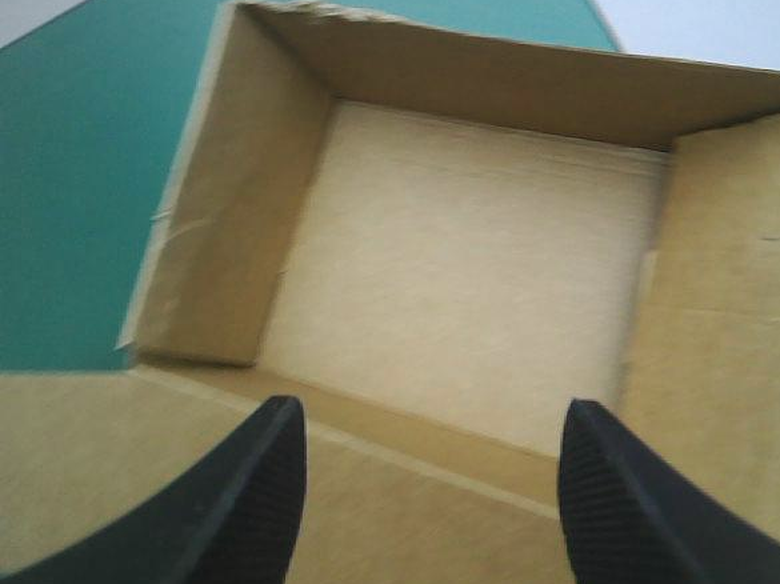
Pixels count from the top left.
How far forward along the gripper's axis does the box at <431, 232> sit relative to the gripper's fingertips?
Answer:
~27 cm
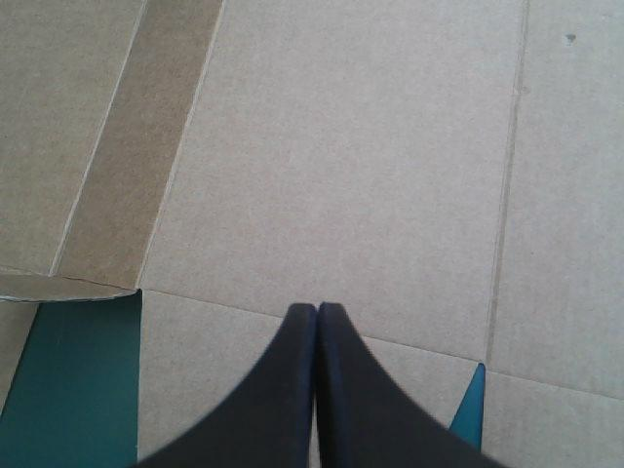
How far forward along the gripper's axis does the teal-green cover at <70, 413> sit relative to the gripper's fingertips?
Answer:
~11 cm
